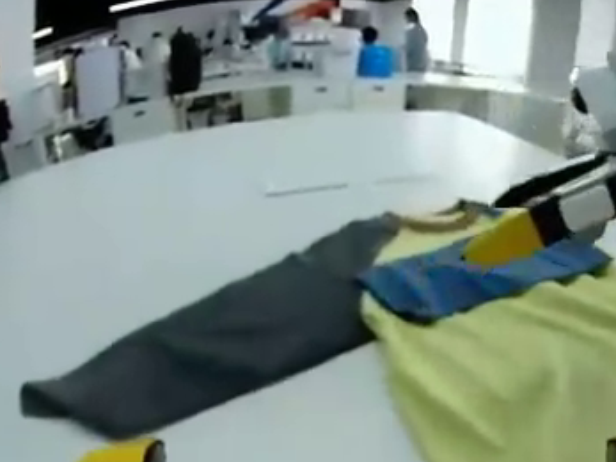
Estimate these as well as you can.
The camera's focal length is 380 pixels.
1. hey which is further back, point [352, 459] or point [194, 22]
point [194, 22]
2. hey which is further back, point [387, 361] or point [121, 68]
point [121, 68]
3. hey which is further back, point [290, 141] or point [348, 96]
point [348, 96]
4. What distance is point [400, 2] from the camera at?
5.83 m
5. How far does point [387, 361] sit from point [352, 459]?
0.08 m
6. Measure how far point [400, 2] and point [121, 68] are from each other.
5.60 m
